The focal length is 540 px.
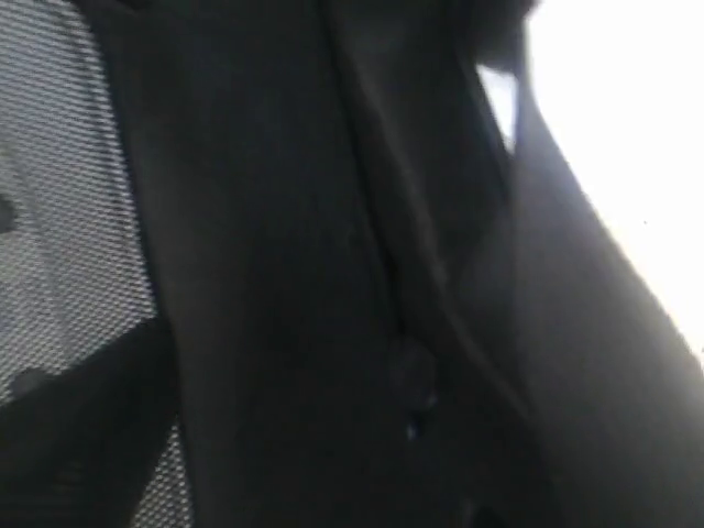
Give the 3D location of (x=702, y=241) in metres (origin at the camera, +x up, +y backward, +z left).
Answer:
(-0.001, -0.195, -0.125)

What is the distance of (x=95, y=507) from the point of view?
0.084 meters

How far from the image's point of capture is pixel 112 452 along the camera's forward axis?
3.56 inches

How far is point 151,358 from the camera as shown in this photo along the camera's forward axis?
10.4cm

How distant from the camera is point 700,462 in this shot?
0.213ft

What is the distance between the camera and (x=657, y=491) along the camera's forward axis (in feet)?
0.234

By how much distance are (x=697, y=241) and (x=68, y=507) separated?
0.205 metres

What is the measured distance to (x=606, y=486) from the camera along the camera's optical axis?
0.085 m

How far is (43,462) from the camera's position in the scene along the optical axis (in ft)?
0.227

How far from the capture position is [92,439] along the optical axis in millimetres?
83

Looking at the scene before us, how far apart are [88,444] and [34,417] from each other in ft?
0.034

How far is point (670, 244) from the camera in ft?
0.639

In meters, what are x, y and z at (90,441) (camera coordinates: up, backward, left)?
(-0.031, -0.083, 0.039)

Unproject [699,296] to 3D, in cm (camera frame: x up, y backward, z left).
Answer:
(-2.0, -19.7, -12.6)
